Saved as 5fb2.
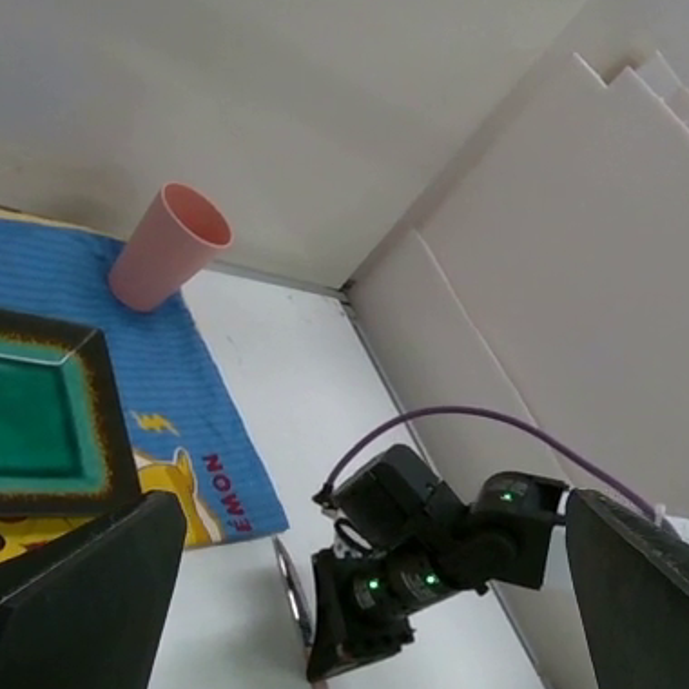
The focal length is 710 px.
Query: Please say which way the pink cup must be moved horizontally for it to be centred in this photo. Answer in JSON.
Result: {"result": "right"}
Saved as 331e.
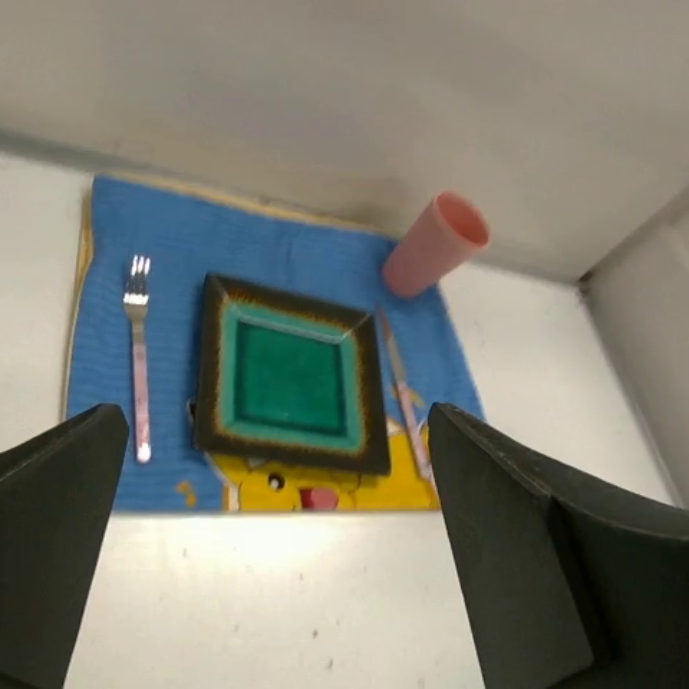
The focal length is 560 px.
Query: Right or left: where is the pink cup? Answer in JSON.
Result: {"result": "right"}
